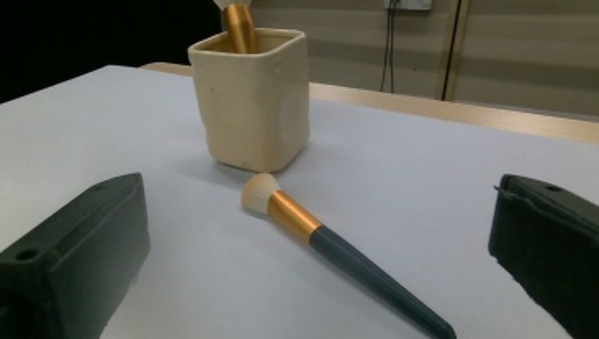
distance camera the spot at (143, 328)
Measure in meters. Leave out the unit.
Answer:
0.199
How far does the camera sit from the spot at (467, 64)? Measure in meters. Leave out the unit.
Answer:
1.372
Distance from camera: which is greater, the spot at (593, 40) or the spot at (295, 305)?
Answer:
spot at (593, 40)
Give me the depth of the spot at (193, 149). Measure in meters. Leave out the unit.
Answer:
0.365
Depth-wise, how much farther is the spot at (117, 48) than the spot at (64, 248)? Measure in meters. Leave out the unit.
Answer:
1.021
